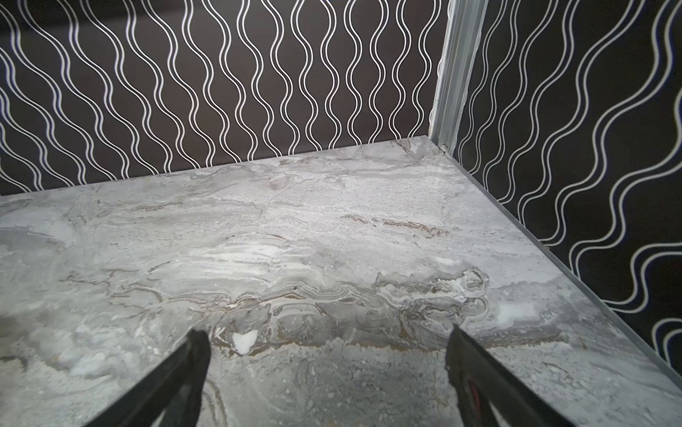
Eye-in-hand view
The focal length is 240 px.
1. How much more distant than the point at x=173, y=354 is the point at x=249, y=369?
About 10.8 centimetres
2. Where along the depth axis is the point at x=349, y=315, counting from the camera?
About 20.9 centimetres
3. is the point at x=85, y=30 closer than 67 centimetres to the camera
Return a boolean.
True
